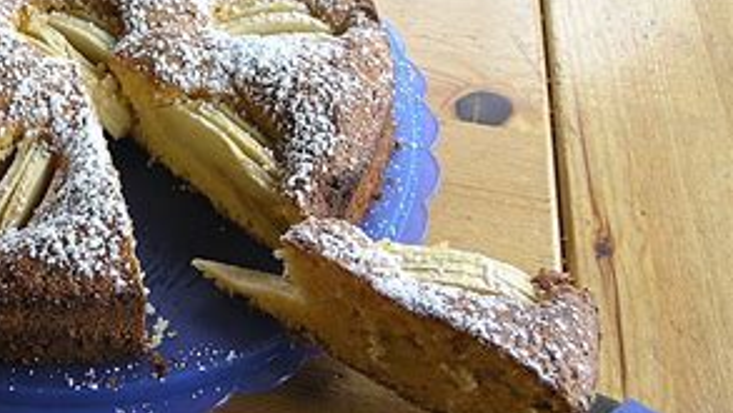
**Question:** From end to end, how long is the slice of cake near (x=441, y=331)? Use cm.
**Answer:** Estimated 14.5 centimeters.

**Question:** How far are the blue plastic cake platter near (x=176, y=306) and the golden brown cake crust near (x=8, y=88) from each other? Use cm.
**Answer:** Straight line: 10.9 centimeters.

